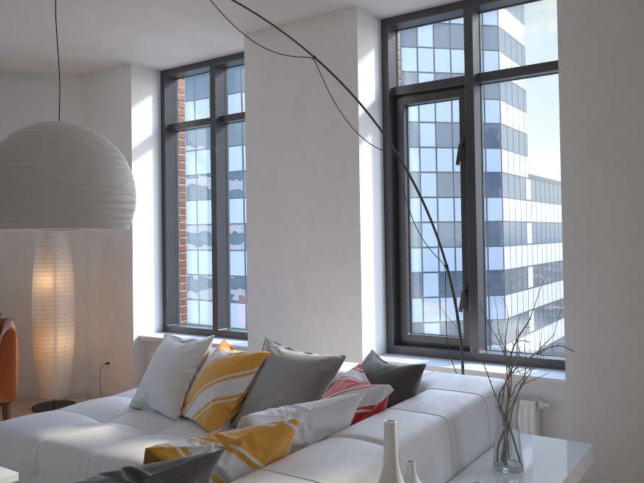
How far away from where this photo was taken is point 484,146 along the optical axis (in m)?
4.35

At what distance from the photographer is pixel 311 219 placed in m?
4.57

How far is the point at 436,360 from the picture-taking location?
4336 millimetres

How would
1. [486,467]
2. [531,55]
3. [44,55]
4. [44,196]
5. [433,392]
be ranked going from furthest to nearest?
1. [44,55]
2. [531,55]
3. [433,392]
4. [486,467]
5. [44,196]

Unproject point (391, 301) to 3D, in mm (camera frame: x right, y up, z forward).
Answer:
(494, -429, 4610)

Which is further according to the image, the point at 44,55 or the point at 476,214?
the point at 44,55

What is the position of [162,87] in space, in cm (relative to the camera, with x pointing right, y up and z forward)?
(-147, 142, 590)

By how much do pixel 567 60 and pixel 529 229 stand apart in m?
1.11

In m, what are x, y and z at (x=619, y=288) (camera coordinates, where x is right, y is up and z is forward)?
(1.59, -0.25, 3.48)

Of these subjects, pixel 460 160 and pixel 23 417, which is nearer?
pixel 23 417

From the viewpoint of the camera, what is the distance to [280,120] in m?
4.72

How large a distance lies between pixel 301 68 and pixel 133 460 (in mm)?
2871

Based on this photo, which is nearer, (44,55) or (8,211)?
(8,211)

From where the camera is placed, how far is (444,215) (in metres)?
4.52

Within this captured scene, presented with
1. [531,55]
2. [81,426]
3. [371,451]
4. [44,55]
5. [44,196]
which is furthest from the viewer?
[44,55]

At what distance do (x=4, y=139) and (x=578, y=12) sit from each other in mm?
2999

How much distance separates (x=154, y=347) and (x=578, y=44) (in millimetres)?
4115

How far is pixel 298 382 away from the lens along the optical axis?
3275 millimetres

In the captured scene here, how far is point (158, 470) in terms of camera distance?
172cm

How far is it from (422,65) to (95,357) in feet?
12.7

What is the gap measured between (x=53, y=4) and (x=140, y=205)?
1.95 m

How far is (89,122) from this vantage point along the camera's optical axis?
594 cm

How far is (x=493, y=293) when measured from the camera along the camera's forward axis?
4327 mm
